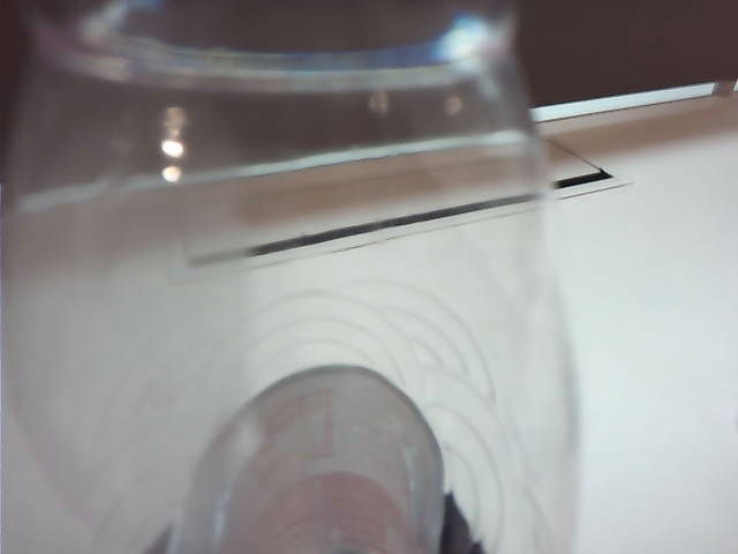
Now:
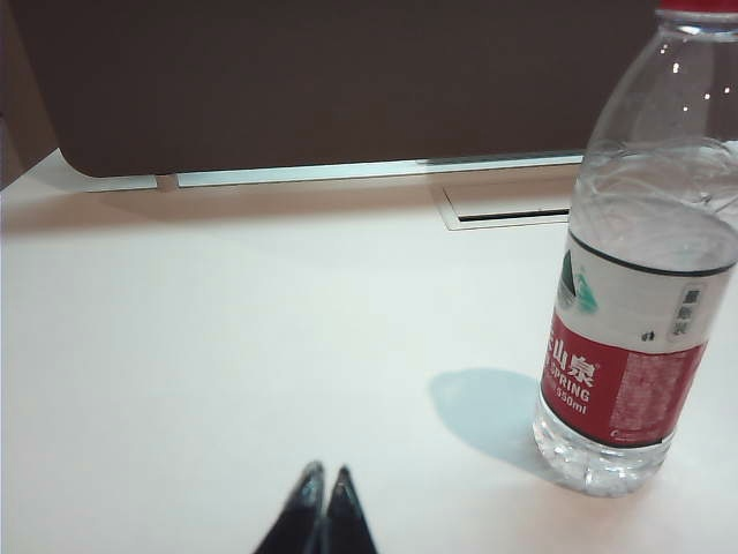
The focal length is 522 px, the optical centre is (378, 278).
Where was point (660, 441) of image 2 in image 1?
out of view
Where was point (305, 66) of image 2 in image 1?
out of view
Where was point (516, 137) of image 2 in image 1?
[269, 128]
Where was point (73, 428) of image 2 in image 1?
out of view
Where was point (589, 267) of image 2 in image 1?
out of view
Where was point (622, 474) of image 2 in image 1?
out of view
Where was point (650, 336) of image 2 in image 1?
out of view
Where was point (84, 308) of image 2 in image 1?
out of view
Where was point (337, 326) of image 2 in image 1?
out of view
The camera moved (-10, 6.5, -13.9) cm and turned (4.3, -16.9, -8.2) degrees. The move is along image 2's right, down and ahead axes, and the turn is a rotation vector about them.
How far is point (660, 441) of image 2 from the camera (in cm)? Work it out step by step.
Match in image 1: out of view, so can't triangulate
Depth ≈ 23.6 cm
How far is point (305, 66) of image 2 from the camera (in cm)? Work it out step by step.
Match in image 1: out of view, so can't triangulate
Depth ≈ 54.7 cm
